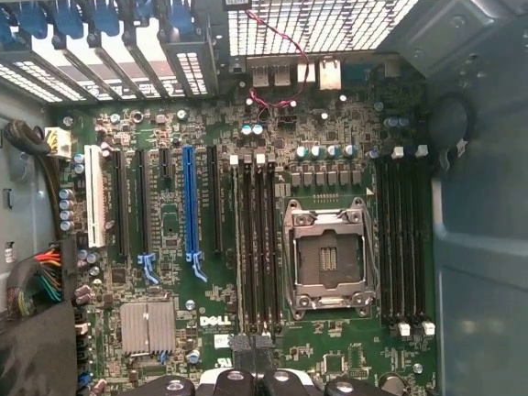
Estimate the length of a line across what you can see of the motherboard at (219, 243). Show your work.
Real size ≈ 30.7 cm
Edge pixels: (79, 250), (431, 233)
Size in the image = √((431 − 79)² + (250 − 233)²) = 352 px
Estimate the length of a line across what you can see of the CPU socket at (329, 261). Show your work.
Real size ≈ 8.5 cm
Edge pixels: (327, 209), (332, 308)
Size in the image = √((332 − 327)² + (308 − 209)²) = 99 px
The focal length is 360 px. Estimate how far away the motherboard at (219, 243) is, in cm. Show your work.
Depth = focal length × real size / size in the image = 360 × 30.7 / 352 = 31.4 cm
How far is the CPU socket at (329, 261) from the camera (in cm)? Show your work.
Depth = focal length × real size / size in the image = 360 × 8.5 / 99 = 30.9 cm
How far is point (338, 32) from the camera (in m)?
0.246
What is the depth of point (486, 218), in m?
0.249
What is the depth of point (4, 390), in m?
0.207
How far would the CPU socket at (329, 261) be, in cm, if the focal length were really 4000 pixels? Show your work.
Depth = focal length × real size / size in the image = 4000 × 8.5 / 99 = 343.4 cm
